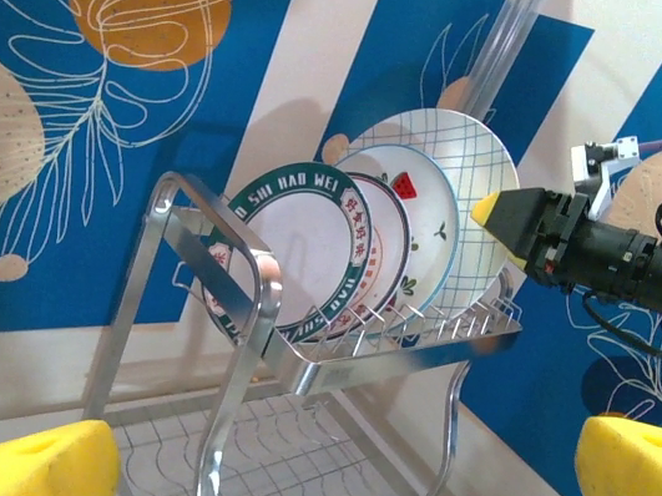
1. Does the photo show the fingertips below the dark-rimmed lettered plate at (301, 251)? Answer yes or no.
yes
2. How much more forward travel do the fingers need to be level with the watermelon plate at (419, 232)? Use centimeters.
37.8
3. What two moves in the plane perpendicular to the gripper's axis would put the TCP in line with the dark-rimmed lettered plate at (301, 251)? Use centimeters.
left: 3.8 / down: 11.1
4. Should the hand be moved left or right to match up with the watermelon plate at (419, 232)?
right
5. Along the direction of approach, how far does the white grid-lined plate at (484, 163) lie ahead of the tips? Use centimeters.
41.3
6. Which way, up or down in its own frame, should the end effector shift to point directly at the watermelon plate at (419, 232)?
down
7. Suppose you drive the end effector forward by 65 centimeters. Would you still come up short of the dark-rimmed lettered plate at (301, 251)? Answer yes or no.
no
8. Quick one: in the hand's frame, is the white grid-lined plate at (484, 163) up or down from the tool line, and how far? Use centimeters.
down: 5.1
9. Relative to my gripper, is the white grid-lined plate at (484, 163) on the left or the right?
right
